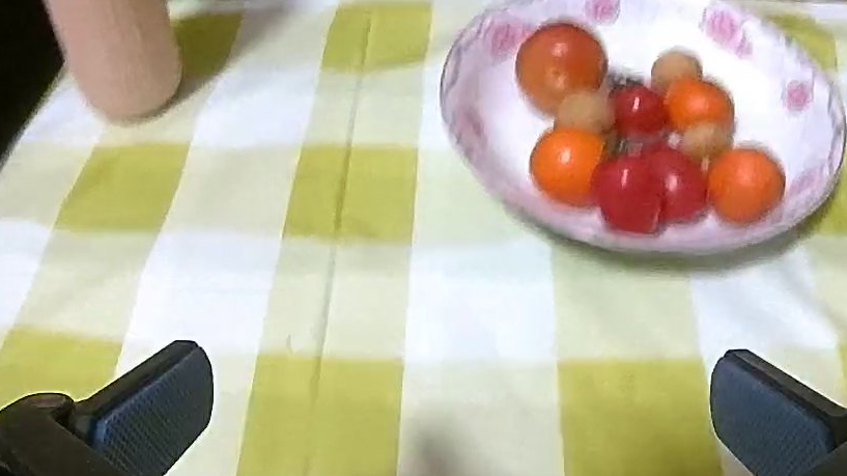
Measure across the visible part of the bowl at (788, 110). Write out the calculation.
True size: about 18.1 cm
Opposite edges: (442, 79), (844, 152)
Size in pixels = sqrt((844 - 442)^2 + (152 - 79)^2) = 409 px
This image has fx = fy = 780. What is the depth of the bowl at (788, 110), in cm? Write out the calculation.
Depth = focal length * true size / size in pixels = 780 * 18.1 / 409 = 34.5 cm
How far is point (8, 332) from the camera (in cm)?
28.0
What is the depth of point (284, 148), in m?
0.360
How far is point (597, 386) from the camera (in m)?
0.275
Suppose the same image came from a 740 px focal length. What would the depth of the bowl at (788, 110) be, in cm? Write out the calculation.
Depth = focal length * true size / size in pixels = 740 * 18.1 / 409 = 32.7 cm
